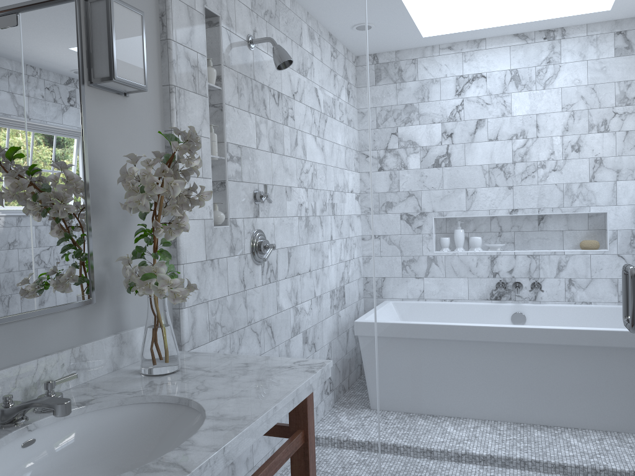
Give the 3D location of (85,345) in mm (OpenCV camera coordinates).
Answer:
(-668, 311, 1587)

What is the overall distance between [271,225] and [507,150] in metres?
2.69

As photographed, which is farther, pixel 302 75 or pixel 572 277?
pixel 302 75

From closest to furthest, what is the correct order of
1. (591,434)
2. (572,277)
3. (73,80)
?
(73,80)
(591,434)
(572,277)

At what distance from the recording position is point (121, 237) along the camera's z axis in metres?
1.77

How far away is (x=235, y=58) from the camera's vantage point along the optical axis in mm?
5751

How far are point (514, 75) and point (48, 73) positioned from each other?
5.66 meters

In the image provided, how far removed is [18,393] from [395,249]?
4869 millimetres

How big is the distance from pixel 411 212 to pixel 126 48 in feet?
15.3

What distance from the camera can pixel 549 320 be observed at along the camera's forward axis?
5118 mm

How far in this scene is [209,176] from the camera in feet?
17.1

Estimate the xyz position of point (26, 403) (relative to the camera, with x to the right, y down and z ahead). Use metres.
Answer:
(-0.65, 0.37, 1.23)

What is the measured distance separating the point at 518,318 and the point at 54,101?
15.3ft

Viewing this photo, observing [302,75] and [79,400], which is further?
[302,75]

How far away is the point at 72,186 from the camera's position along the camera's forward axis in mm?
1542

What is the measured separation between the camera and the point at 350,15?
20.8 feet

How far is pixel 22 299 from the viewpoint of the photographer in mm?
1382

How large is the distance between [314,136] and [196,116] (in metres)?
1.27

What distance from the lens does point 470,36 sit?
6.37 metres

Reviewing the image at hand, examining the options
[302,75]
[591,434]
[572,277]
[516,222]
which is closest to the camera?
[591,434]

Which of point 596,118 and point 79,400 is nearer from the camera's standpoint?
point 79,400

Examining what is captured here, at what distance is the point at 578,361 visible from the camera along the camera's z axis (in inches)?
170

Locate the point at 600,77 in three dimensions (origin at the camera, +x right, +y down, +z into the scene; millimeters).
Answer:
(2993, -1702, 5815)
